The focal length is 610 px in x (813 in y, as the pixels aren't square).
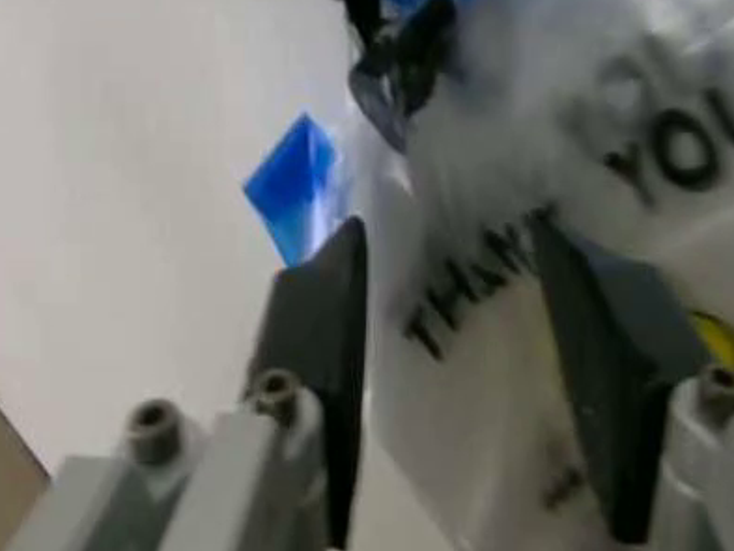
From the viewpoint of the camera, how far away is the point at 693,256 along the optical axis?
0.856 ft

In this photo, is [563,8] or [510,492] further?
[510,492]

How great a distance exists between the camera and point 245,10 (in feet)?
1.290

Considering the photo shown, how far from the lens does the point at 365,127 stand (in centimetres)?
32.5

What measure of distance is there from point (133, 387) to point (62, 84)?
0.254m

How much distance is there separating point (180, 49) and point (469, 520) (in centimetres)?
31.0

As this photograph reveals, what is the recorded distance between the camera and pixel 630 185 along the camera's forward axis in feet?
0.865

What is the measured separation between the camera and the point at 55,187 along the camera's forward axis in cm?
57.2

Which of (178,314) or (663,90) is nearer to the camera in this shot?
(663,90)

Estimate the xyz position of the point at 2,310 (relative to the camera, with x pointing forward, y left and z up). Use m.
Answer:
(0.723, 0.427, -0.031)

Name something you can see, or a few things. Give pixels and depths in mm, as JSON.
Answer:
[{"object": "bag", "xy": [675, 161], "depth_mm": 247}]

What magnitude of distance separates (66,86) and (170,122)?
0.362 feet

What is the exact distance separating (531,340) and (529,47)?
0.128m

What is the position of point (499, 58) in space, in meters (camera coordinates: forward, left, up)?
(0.288, -0.064, 0.078)

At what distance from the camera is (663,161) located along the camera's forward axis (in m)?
0.249

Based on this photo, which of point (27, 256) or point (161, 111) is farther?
point (27, 256)

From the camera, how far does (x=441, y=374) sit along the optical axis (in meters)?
0.347

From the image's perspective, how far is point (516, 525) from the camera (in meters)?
0.369
